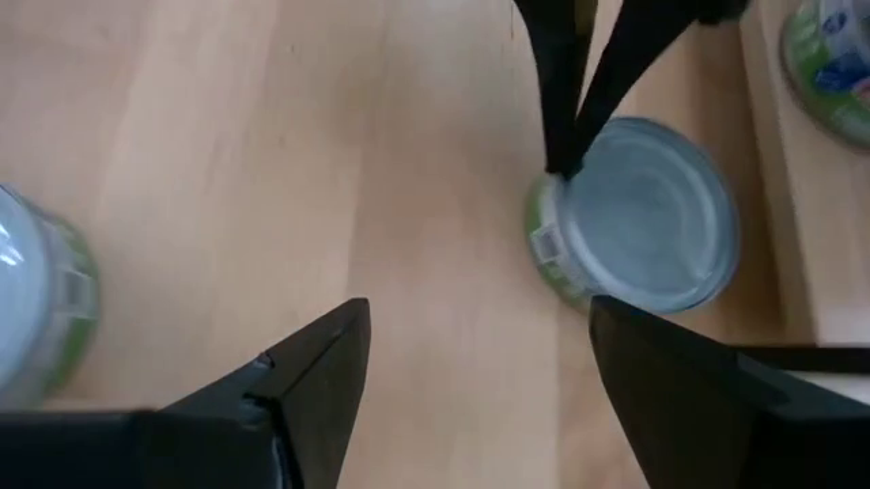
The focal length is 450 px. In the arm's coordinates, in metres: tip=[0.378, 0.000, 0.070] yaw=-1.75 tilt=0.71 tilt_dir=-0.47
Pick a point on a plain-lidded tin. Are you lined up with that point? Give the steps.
Plain-lidded tin: pixel (632, 230)
Where the gripper would land if lowered straight down: (412, 344)
Gap right in the picture ≈ 0.090 m
Gap up in the picture ≈ 0.047 m
Picture right, in the arm's axes = (cos(yaw), sin(yaw)) = (cos(-1.75), sin(-1.75)) = (-0.178, -0.984)
Picture up, in the arm's axes = (-sin(yaw), cos(yaw)) = (0.984, -0.178)
Move = gap right × picture right + gap up × picture up = 0.090 × (-0.178, -0.984) + 0.047 × (0.984, -0.178) = (0.030, -0.097) m
Target = tip + move = (0.378, 0.000) + (0.030, -0.097) = (0.408, -0.097) m
Length of the move = √(0.030² + (-0.097)²) = 0.102 m
Lined up (within 0.02 m)? 0.102 ≥ 0.02, so no
